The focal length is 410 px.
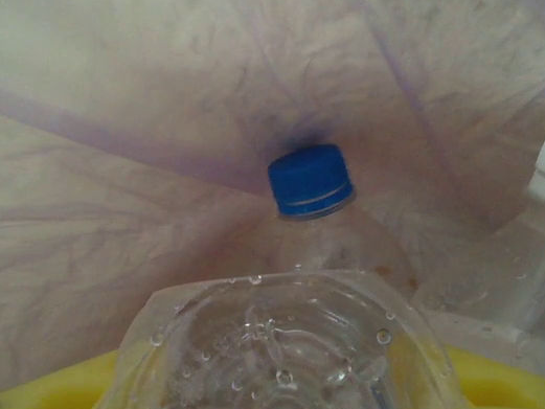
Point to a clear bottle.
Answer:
(289, 345)

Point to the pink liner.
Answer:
(91, 105)

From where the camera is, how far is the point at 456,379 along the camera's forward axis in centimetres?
6.8

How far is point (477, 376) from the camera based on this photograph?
67 mm

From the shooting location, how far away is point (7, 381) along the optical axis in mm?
125

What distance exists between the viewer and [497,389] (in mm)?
64

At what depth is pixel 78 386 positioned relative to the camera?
67 millimetres

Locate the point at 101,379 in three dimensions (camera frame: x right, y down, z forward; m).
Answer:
(-0.029, 0.030, 0.070)

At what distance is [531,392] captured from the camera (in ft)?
0.204

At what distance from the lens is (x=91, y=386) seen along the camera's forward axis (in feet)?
0.222

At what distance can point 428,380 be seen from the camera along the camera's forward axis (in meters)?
0.070
